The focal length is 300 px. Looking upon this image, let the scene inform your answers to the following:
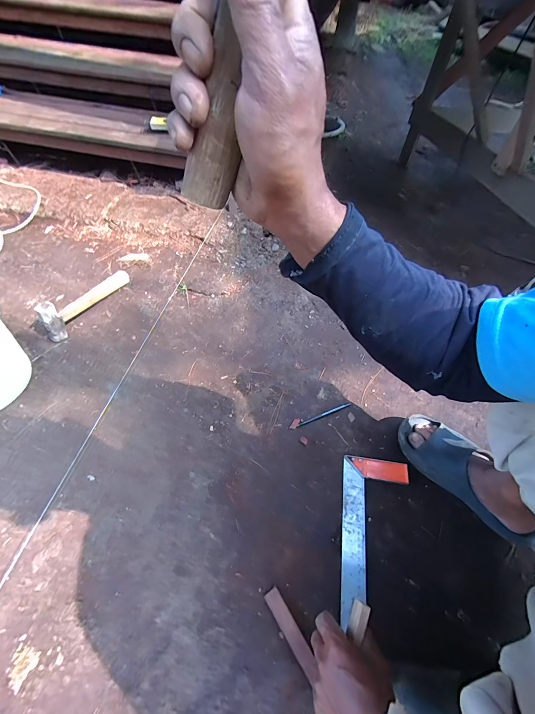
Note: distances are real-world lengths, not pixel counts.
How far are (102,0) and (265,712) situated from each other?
198.2 centimetres

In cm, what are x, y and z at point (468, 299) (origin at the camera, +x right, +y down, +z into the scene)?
(18.1, -5.2, 27.3)

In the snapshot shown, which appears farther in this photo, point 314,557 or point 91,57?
point 91,57

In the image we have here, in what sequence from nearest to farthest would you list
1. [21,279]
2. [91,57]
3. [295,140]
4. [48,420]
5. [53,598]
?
[295,140] < [53,598] < [48,420] < [21,279] < [91,57]

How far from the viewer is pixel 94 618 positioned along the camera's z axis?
46.5 cm

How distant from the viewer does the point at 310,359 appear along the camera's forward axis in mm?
776

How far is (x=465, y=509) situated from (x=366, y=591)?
9.47 inches

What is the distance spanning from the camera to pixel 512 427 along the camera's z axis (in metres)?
0.39

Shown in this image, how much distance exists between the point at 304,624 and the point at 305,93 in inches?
25.11

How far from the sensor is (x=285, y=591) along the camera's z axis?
498mm

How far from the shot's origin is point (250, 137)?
6.83 inches

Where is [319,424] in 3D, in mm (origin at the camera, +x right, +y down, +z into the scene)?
(114, 150, 671)

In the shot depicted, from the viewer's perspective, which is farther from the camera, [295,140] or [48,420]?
[48,420]

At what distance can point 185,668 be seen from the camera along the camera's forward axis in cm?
43.4

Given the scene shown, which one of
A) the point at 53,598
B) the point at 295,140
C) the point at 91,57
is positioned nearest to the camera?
the point at 295,140

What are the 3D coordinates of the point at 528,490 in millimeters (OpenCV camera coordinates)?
(328, 167, 380)

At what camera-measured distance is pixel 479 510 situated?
551 mm

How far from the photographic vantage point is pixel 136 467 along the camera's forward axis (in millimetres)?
598

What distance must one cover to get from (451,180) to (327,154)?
0.50 metres

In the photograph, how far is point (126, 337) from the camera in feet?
2.62

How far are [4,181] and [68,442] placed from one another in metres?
1.03

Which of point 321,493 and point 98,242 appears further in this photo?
point 98,242

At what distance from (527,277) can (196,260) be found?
1.03 meters
